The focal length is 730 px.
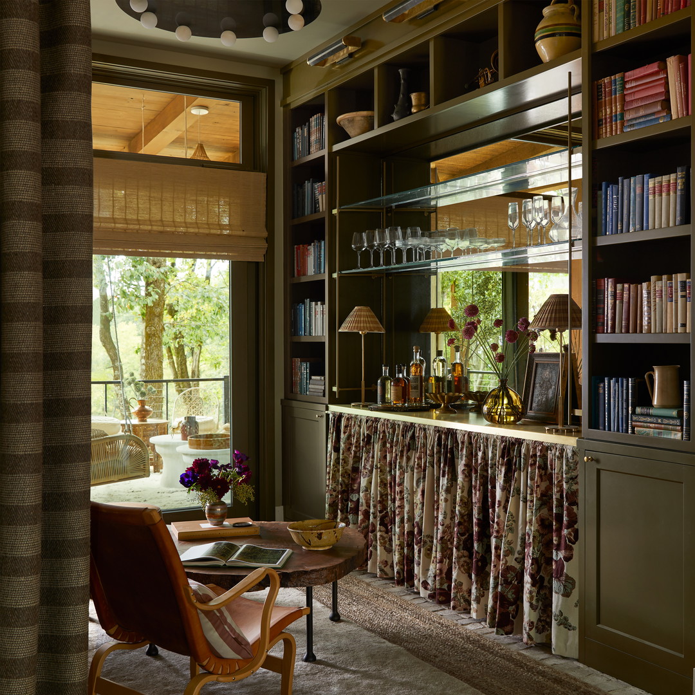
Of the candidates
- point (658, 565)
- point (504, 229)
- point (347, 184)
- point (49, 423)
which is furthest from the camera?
point (347, 184)

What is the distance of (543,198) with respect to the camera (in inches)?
133

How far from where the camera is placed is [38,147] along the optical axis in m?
0.74

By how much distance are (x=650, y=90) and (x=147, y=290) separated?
10.9 feet

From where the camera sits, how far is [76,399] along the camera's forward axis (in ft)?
2.52

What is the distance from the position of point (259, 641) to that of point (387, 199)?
9.08 feet

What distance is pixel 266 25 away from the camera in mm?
3080

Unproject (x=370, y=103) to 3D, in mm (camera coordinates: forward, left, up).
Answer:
(4781, -149, 1592)

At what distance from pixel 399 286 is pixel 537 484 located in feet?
6.41

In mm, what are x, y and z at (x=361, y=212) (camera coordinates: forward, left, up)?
(4691, -93, 863)

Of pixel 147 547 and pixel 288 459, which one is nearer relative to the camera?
pixel 147 547

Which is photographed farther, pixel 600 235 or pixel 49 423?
pixel 600 235

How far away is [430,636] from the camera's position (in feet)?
10.6

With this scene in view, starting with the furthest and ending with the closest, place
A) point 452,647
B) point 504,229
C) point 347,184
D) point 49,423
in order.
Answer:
point 347,184 > point 504,229 > point 452,647 > point 49,423

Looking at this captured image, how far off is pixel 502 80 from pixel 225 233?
2.32 m

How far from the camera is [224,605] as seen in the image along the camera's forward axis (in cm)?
243

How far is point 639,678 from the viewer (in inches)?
106

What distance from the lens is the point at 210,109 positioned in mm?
5090

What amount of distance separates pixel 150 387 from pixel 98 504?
112 inches

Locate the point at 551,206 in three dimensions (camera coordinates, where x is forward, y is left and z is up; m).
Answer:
(3.26, -0.91, 0.63)

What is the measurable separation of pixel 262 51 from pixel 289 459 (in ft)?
8.97

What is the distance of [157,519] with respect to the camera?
2111 millimetres

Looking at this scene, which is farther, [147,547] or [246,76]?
[246,76]
